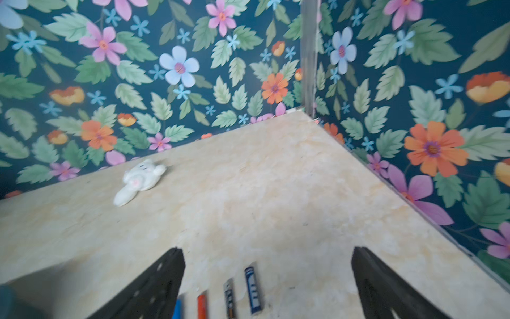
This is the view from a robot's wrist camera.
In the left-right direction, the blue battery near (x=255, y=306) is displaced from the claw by 6mm to the left.
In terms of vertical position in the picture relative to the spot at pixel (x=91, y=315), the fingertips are further up.
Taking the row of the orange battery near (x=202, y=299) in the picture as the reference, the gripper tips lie above it.
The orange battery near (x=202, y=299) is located 194mm from the end effector's fingertips.
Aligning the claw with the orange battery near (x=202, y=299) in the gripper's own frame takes 74mm to the left and 167mm down.
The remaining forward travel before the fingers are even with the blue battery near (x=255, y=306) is 54mm.
